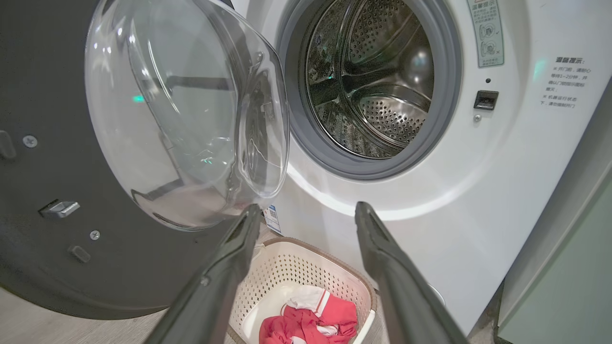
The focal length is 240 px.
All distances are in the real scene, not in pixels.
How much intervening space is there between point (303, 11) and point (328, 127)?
0.260 m

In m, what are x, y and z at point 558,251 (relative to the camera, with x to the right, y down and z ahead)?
(0.331, 0.100, 0.288)

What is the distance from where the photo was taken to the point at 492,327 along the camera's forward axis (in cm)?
47.4

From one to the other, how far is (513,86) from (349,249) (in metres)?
0.434

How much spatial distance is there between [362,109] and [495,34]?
0.519m

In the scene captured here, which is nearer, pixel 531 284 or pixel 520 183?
pixel 520 183

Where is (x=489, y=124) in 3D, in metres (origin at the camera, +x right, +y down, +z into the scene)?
(0.232, -0.063, 0.286)

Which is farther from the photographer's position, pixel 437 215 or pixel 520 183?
pixel 437 215

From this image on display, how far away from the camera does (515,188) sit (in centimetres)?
28.4

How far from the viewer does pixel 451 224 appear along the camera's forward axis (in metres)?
0.361

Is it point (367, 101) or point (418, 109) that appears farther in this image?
point (367, 101)

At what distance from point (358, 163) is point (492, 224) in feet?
0.756

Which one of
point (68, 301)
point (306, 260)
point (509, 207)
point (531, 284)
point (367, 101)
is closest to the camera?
point (68, 301)

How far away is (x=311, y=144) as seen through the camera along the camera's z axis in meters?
0.510

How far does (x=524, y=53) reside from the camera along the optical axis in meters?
0.229

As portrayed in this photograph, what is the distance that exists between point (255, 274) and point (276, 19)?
21.18 inches

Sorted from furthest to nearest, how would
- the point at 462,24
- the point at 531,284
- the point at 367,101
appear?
the point at 367,101
the point at 531,284
the point at 462,24

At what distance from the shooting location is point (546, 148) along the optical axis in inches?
9.71

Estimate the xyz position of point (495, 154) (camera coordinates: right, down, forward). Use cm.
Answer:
(23.9, -2.5, 28.6)

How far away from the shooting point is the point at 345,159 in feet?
1.614

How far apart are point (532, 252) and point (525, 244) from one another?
0.016 meters

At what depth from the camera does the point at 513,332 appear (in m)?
0.380

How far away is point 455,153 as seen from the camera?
1.079 feet
